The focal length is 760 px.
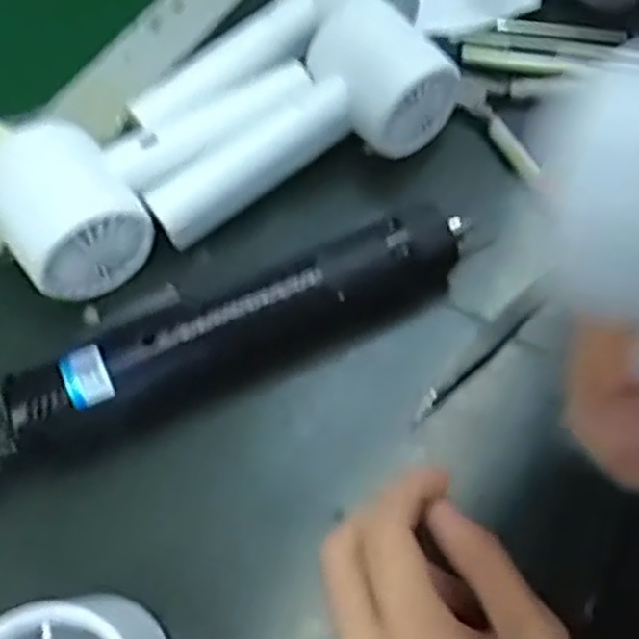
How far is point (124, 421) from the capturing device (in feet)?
1.031

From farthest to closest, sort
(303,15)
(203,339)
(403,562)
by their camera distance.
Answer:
(303,15), (203,339), (403,562)

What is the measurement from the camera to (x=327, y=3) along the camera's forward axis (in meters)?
0.373

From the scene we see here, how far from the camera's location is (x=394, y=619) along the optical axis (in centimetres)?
23.6

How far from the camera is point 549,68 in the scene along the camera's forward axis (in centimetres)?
40.0

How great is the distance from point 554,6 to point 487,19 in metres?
0.039

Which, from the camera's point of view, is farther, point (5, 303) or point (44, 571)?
point (5, 303)

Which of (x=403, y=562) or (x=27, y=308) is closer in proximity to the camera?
(x=403, y=562)

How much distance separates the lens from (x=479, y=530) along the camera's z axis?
0.268 metres

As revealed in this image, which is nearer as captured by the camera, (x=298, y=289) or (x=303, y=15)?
(x=298, y=289)

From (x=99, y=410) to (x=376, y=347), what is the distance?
0.119 meters

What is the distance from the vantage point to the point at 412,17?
384 millimetres

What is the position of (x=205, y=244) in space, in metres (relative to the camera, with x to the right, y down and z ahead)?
(-0.054, -0.036, 0.372)

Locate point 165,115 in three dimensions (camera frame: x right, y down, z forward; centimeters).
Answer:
(-7.2, -9.6, 36.5)

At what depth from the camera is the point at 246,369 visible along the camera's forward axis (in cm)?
32.9

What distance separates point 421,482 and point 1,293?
22.0cm

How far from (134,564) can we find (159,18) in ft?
0.975

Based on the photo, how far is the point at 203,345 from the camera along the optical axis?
314mm

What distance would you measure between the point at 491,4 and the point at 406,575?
324mm

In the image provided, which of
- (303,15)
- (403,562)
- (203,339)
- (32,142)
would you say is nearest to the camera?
(403,562)

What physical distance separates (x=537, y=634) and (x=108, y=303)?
23.2 centimetres

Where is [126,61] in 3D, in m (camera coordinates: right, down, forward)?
(-0.106, -0.143, 0.430)

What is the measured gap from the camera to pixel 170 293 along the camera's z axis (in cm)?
32.8
